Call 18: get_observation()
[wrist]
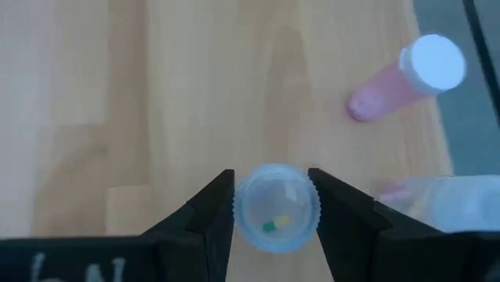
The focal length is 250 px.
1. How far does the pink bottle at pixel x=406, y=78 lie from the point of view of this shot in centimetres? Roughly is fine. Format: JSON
{"estimate_cm": 12}
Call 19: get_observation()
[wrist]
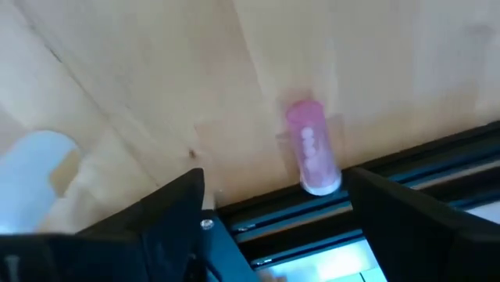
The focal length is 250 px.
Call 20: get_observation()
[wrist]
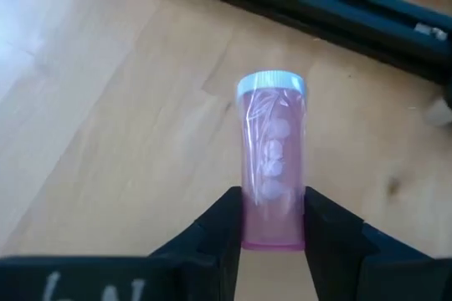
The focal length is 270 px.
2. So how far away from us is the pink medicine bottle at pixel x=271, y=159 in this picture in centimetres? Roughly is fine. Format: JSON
{"estimate_cm": 9}
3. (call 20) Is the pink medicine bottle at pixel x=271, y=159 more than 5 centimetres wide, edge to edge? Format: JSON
{"estimate": false}
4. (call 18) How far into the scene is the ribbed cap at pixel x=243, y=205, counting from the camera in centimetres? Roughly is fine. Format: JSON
{"estimate_cm": 9}
